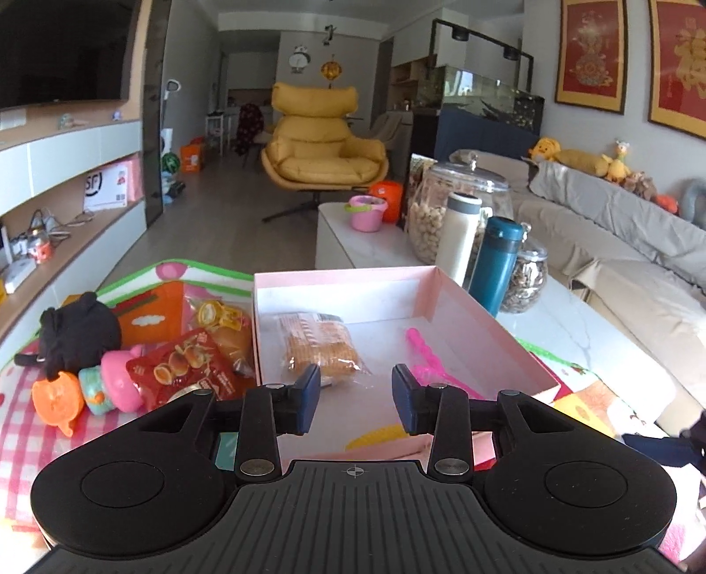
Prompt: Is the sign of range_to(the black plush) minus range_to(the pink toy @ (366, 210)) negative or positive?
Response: negative

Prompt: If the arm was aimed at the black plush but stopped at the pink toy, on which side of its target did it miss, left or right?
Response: right

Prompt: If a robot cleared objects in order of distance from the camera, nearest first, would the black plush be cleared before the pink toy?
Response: yes

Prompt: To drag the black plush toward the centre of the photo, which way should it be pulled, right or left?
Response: right

